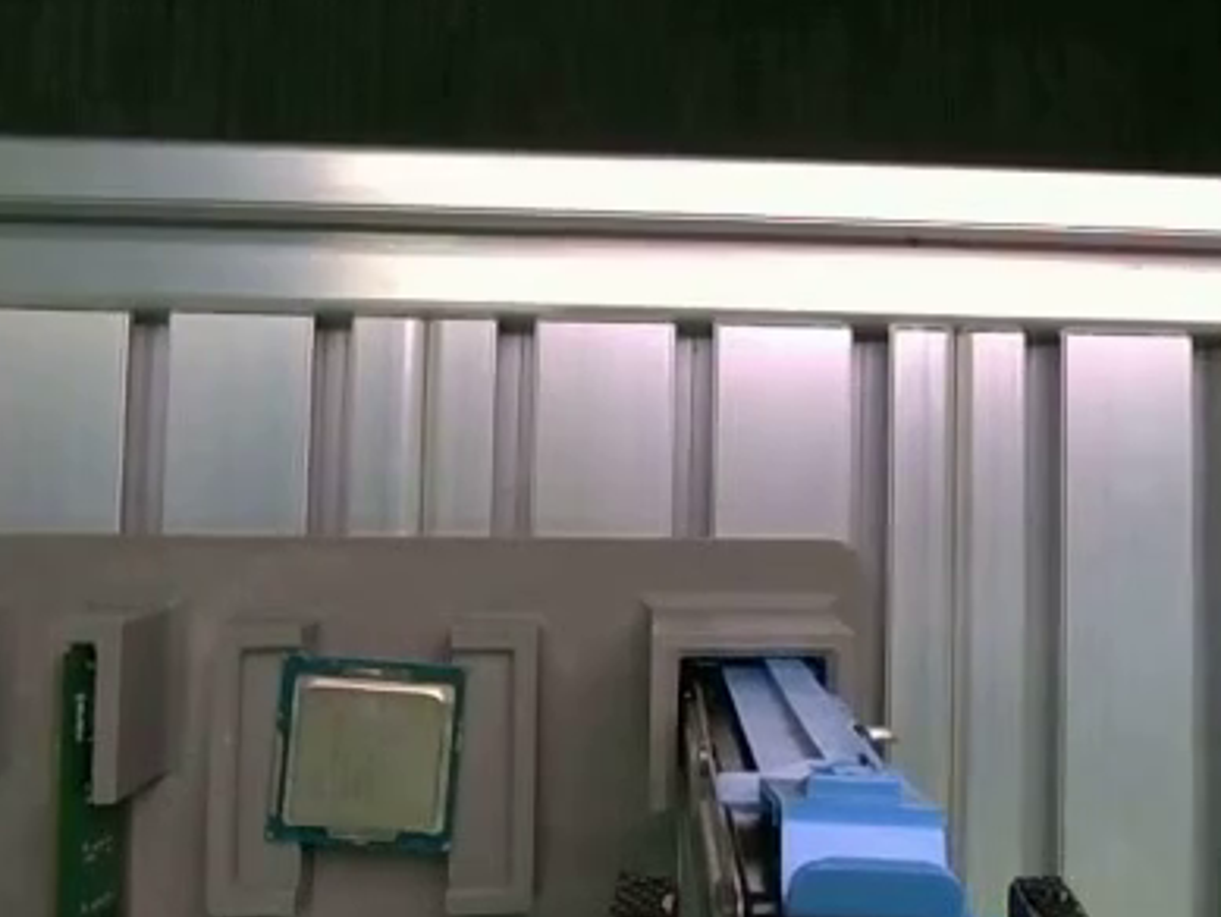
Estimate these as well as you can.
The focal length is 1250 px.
Is the square chip more than 8.7cm in width?
No
How far is the square chip from me, looking through this camera? Tell me briefly.
24.7cm from the camera.
